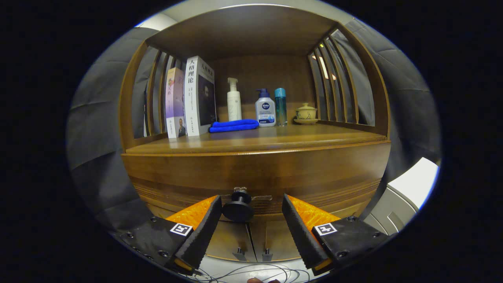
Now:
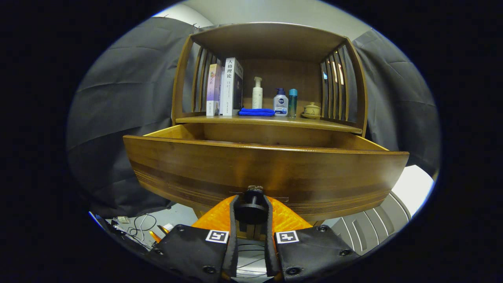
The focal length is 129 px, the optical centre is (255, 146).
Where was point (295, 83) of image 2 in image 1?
[281, 81]
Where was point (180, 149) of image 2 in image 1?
moved
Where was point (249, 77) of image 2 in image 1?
[222, 79]
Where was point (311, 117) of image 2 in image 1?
[307, 122]
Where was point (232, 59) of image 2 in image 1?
[195, 59]
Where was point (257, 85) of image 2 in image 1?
[233, 89]
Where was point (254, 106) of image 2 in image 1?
[230, 117]
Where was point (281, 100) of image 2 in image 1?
[266, 105]
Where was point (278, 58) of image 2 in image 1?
[256, 53]
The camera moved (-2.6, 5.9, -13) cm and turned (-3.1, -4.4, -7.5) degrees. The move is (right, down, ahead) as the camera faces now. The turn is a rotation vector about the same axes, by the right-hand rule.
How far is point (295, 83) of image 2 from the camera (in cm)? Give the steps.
Same point in image 1: (281, 81)
Lens distortion: too large to triangulate
Depth by eye ≈ 55.4 cm
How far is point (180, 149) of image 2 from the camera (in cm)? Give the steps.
Same point in image 1: it moved, so can't triangulate
Depth by eye ≈ 14.7 cm
